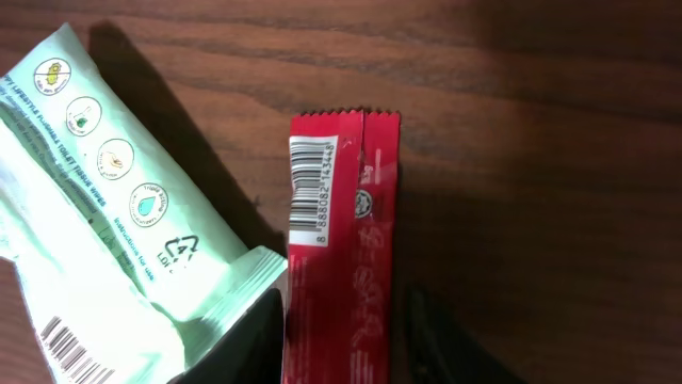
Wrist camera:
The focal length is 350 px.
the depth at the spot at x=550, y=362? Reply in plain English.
The spot at x=550, y=362 has a depth from the camera of 8.8 cm.
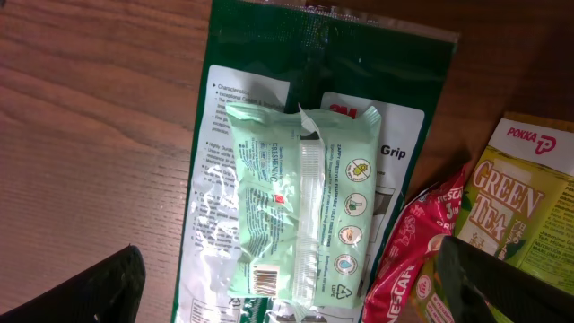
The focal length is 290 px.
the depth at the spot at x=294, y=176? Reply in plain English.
The spot at x=294, y=176 has a depth from the camera of 14.8 cm.
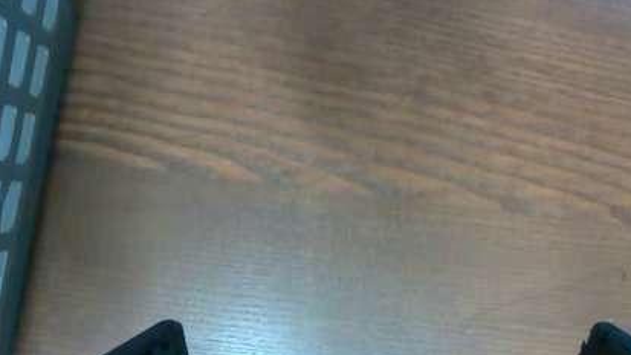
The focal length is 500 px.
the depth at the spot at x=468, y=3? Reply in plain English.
The spot at x=468, y=3 has a depth from the camera of 33.6 cm.
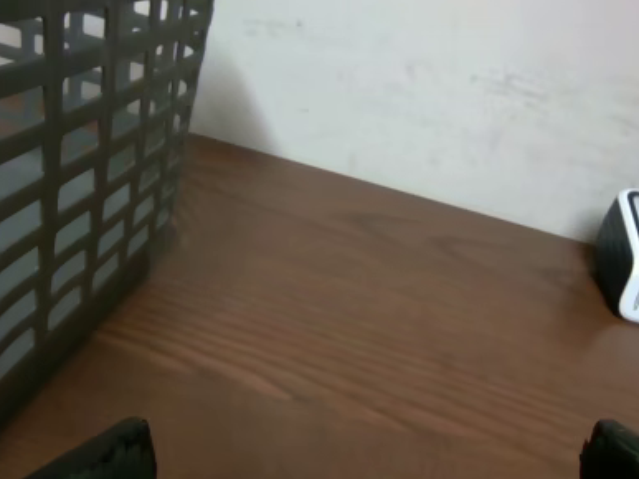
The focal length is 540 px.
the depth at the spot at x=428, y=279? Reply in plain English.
The spot at x=428, y=279 has a depth from the camera of 46.6 cm.
